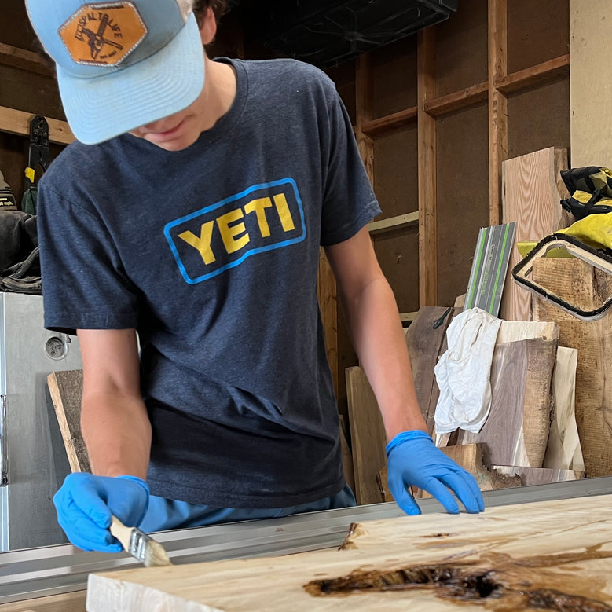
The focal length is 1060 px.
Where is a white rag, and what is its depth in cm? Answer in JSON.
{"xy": [467, 372], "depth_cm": 238.1}
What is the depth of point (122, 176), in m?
1.118
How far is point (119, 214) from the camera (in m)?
1.123
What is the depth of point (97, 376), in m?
1.172
